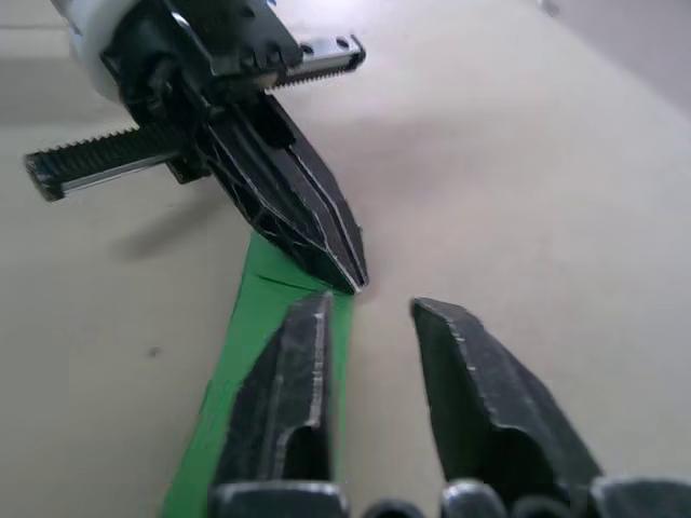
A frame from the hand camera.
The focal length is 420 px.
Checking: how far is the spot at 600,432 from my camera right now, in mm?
118 mm.

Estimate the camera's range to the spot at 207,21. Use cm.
11.8 cm.

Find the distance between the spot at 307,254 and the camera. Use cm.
13.7 cm.

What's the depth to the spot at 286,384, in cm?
6.4 cm.

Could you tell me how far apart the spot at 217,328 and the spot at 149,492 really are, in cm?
4.7 cm.

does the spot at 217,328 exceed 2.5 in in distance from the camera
Yes.

